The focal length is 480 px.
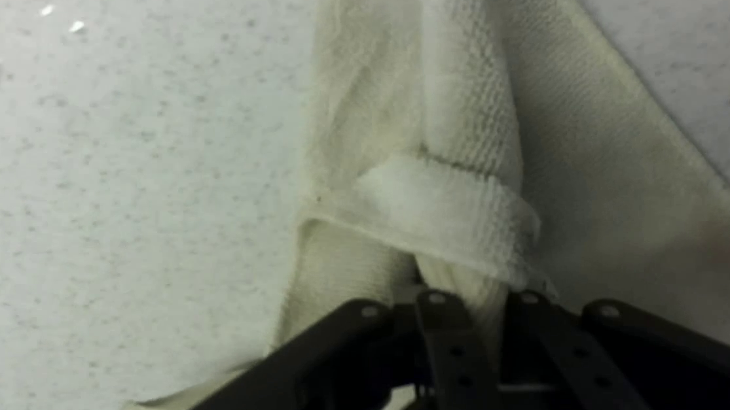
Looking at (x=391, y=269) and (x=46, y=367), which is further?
(x=46, y=367)

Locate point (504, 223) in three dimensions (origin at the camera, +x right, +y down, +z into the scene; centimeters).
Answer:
(3.8, 0.5, 13.2)

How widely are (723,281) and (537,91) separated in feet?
0.319

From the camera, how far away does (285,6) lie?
0.155 m

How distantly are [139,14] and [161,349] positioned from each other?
0.432ft

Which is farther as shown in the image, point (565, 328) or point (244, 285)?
point (244, 285)

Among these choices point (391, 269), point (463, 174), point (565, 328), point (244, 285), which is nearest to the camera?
point (565, 328)

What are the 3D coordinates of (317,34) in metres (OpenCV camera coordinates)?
(-0.015, -0.055, 0.156)

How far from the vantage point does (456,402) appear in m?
0.082

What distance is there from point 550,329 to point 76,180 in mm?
170

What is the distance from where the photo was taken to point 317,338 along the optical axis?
109 millimetres

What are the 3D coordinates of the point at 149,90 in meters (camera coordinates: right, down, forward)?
(-0.074, -0.039, 0.167)

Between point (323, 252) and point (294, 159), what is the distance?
0.035m

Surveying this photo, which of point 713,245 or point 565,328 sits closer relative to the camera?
point 565,328

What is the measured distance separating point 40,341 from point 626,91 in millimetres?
247

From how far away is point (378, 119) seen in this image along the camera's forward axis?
0.162 meters

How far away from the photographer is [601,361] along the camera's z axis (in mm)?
94

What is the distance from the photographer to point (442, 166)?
14.4 cm

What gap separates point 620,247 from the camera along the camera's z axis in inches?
6.70

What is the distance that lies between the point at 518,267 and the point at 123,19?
0.147 metres

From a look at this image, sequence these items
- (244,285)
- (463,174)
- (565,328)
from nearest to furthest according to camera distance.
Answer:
(565,328)
(463,174)
(244,285)

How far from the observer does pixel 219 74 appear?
16.3 centimetres

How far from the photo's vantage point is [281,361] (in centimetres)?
10.1
